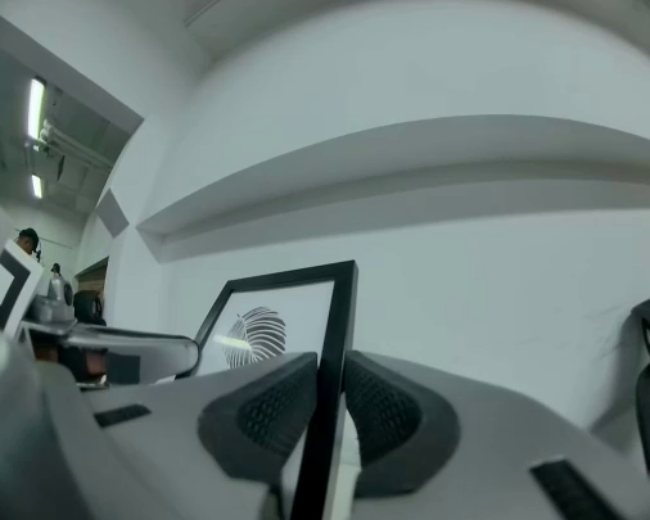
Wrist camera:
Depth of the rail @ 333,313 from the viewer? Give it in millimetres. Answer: about 132 mm
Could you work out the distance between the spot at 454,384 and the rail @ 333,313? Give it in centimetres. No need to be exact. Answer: about 8 cm
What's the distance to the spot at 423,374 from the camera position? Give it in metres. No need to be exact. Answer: about 0.07 m
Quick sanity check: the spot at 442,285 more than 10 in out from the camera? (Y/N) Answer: Y
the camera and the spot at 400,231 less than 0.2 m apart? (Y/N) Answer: N
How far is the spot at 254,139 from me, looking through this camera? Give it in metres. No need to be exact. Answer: about 0.46 m
